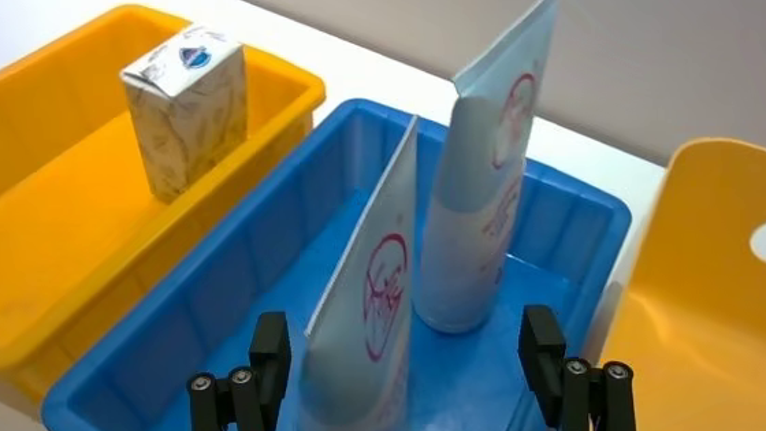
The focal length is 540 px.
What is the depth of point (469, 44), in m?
0.42
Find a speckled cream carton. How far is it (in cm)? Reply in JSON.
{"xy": [185, 86], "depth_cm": 26.6}
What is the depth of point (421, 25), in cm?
43.7
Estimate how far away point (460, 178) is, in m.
0.20
